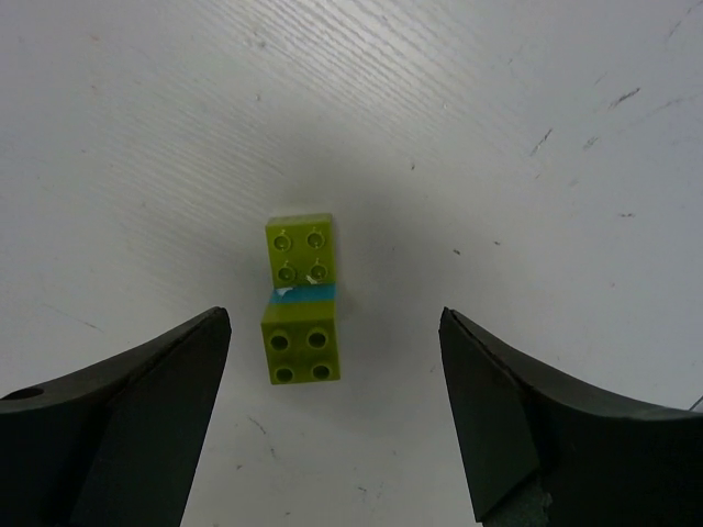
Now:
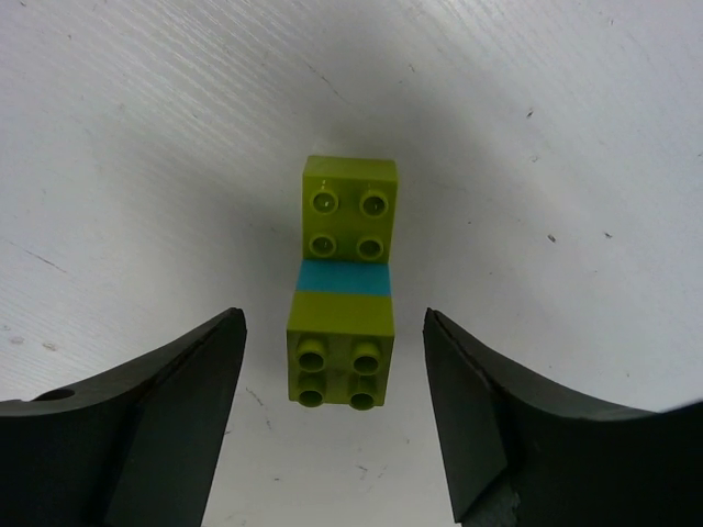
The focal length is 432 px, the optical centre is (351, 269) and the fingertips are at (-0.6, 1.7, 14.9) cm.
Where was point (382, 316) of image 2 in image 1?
[327, 309]
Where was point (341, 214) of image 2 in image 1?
[294, 249]
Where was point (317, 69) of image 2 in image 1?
[270, 162]
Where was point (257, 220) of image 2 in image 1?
[240, 268]
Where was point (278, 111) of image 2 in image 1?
[247, 192]
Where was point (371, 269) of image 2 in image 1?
[322, 287]
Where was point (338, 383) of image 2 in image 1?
[303, 362]
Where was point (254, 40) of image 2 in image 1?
[225, 149]
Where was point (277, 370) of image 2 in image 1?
[271, 391]
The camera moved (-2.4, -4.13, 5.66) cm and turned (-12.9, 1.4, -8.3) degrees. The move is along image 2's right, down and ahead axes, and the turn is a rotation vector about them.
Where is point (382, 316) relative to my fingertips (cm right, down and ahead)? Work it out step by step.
In image 1: (327, 309)
Lens distortion: small
Without the rotation = (327, 309) rotated by (12.9, -1.4, 8.3) degrees = (318, 207)
Disparity in y = 207 - 316 = -109 px
Pixels from centre = 207 - 269 = -62 px
Depth = (focal length * move down - pixels from centre * move ahead) / disparity = (432 * (-4.13) - (-62) * 5.66) / (-109) = (-1784.16 - (-350.92)) / (-109) = -1433.24 / (-109) = 13.1 cm
Right of the camera = (x - centre x) * depth / focal length = (382 - 351) * 13.1 / 432 = 0.9 cm
Down from the camera = (y - centre y) * depth / focal length = (316 - 269) * 13.1 / 432 = 1.4 cm
From the fingertips = (right, down, depth) - fingertips = (0.9, 1.4, 13.1) - (-0.6, 1.7, 14.9) = (1.5, -0.3, -1.8) cm
Between the fingers? maybe
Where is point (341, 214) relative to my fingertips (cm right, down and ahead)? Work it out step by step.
In image 1: (294, 249)
Lens distortion: small
Without the rotation = (294, 249) rotated by (12.9, -1.4, 8.3) degrees = (292, 140)
Disparity in y = 140 - 214 = -74 px
Pixels from centre = 140 - 269 = -129 px
Depth = (focal length * move down - pixels from centre * move ahead) / disparity = (432 * (-4.13) - (-129) * 5.66) / (-74) = (-1784.16 - (-730.14)) / (-74) = -1054.02 / (-74) = 14.2 cm
Right of the camera = (x - centre x) * depth / focal length = (341 - 351) * 14.2 / 432 = -0.3 cm
Down from the camera = (y - centre y) * depth / focal length = (214 - 269) * 14.2 / 432 = -1.8 cm
From the fingertips = (right, down, depth) - fingertips = (-0.3, -1.8, 14.2) - (-0.6, 1.7, 14.9) = (0.3, -3.5, -0.7) cm
Between the fingers? no
